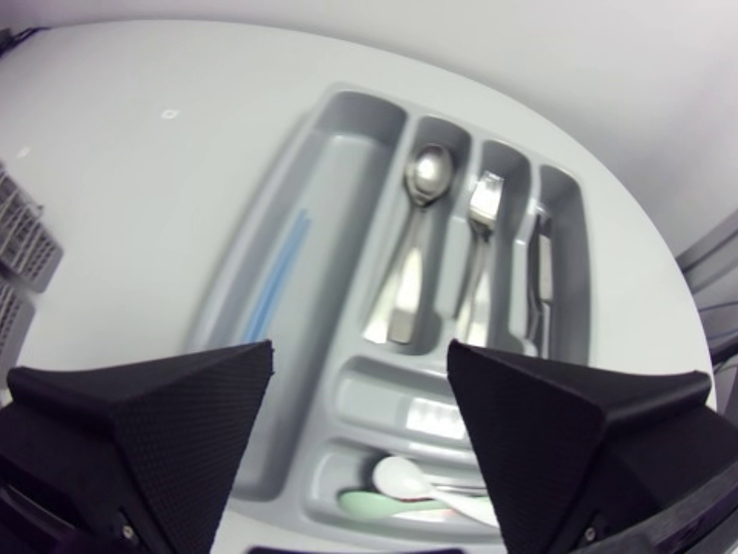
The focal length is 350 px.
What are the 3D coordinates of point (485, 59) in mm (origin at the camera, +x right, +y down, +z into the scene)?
(185, -340, 452)

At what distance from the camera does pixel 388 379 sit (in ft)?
0.742

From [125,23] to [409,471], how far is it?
2.777ft

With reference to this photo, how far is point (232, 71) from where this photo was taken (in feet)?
1.245

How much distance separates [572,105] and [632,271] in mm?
304

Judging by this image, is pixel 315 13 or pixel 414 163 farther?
pixel 315 13

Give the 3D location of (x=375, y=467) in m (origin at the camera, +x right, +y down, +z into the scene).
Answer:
(0.005, 0.120, 0.198)

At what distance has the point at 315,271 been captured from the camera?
27.4cm

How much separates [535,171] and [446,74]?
26.4 cm

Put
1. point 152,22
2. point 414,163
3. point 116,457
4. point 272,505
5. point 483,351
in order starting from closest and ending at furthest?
point 116,457, point 483,351, point 272,505, point 414,163, point 152,22

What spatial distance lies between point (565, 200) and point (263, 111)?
1.139 feet

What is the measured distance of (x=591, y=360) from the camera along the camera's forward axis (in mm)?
229

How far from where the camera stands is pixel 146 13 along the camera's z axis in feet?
1.443

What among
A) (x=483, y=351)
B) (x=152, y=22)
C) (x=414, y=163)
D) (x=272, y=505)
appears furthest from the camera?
(x=152, y=22)

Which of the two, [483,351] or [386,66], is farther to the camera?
[386,66]

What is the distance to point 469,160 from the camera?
29.3 centimetres

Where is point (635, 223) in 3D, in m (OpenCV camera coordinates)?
(0.392, -0.072, 0.400)

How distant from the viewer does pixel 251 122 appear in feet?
1.112

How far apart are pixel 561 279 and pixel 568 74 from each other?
370 mm

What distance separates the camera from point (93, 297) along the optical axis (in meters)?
0.225

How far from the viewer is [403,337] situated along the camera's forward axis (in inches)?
10.32

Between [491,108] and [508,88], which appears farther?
[508,88]

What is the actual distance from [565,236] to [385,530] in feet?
1.004
